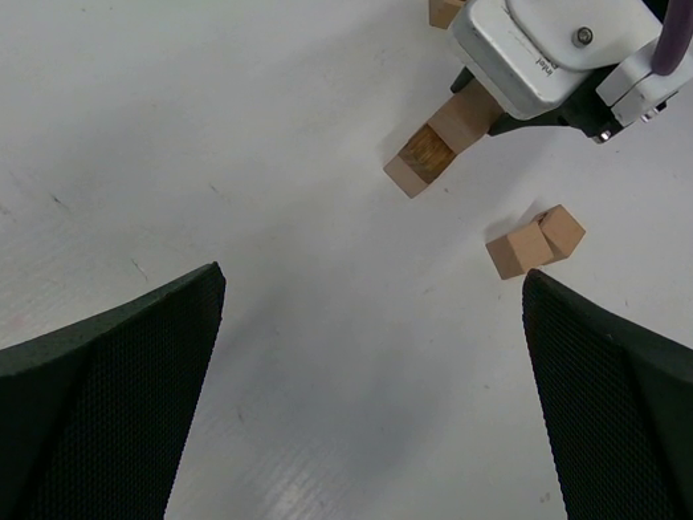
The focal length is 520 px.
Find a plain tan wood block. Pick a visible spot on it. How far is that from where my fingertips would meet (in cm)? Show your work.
Where the fingertips would meet: pixel (369, 277), depth ≈ 14.9 cm
Plain tan wood block: pixel (469, 113), depth ≈ 30.6 cm
Forward = object depth - fingertip depth = 30.6 - 14.9 = 15.7 cm
Right of the fingertips ≈ 5.3 cm
Down from the fingertips ≈ -7.8 cm
Straight-line distance = √(forward² + right² + down²) = √(15.7² + 5.3² + (-7.8)²) = 18.3 cm
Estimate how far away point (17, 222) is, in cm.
28.3
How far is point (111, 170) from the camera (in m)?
0.31
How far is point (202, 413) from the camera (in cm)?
28.9
